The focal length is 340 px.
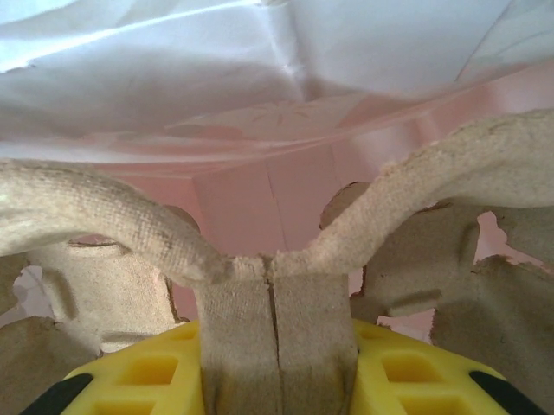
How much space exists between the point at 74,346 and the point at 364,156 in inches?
9.98

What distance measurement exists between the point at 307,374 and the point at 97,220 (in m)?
0.05

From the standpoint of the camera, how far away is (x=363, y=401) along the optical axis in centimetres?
6.0

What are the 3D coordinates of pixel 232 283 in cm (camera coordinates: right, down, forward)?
(-0.8, 1.5, 6.6)

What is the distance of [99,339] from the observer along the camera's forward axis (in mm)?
104

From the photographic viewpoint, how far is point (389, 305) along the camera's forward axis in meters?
0.10

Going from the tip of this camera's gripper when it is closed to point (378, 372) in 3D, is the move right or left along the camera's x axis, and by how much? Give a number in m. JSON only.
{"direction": "right", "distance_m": 0.018}

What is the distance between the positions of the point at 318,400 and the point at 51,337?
0.09 m

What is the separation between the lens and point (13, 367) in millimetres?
102

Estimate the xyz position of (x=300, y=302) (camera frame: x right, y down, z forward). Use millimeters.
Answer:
(5, 18, 66)

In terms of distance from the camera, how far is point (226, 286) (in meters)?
0.07

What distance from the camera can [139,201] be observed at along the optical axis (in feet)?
0.21

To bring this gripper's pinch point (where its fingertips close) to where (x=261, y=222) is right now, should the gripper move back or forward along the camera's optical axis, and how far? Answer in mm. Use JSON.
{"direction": "forward", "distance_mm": 227}

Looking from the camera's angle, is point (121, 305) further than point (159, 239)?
Yes

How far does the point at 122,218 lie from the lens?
62 millimetres

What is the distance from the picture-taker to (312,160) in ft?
1.00

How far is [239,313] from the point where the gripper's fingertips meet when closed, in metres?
0.03

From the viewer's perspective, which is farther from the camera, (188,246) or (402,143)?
(402,143)

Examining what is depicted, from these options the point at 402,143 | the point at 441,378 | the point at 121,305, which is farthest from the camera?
the point at 402,143

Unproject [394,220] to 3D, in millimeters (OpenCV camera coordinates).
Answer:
(23, 2, 65)

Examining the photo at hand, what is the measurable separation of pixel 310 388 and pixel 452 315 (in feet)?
0.21

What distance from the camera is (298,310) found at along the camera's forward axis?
66 millimetres

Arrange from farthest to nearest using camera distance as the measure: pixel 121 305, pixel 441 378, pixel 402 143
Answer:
1. pixel 402 143
2. pixel 121 305
3. pixel 441 378

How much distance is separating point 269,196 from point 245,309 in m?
0.25

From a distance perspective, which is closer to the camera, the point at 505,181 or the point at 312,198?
the point at 505,181

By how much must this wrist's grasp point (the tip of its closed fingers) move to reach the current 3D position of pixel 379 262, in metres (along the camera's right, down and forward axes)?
(0.028, -0.020, 0.000)

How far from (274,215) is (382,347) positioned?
24.7 centimetres
